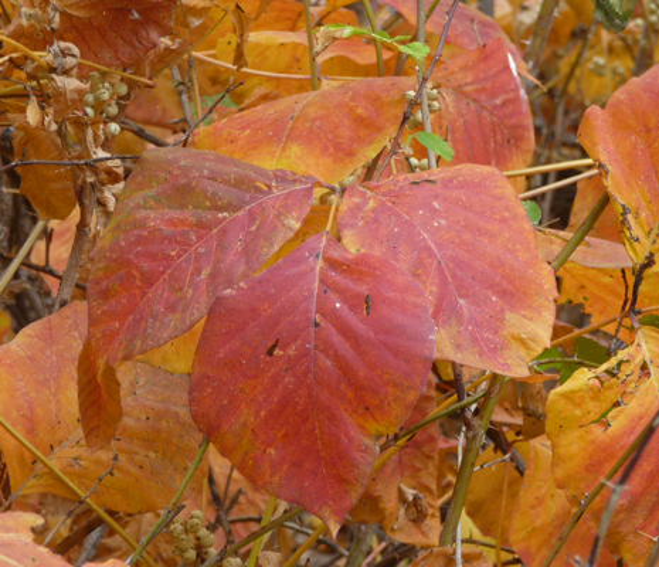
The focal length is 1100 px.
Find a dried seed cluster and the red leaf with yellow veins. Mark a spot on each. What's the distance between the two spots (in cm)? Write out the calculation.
Dried seed cluster: pixel (104, 101), depth ~ 56.5 cm
Red leaf with yellow veins: pixel (312, 372), depth ~ 41.7 cm
Offset across the image ~ 16.7 cm
Depth offset = 56.5 - 41.7 = 14.8 cm
Distance = sqrt(offset across the image**2 + depth offset**2) = sqrt(16.7**2 + 14.8**2) = 22.3 cm
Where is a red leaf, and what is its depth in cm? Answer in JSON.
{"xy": [175, 258], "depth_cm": 43.5}
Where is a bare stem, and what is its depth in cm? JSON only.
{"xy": [469, 461], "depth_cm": 53.0}
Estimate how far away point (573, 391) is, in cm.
46.7
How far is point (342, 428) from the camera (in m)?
0.416
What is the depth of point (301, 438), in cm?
41.6
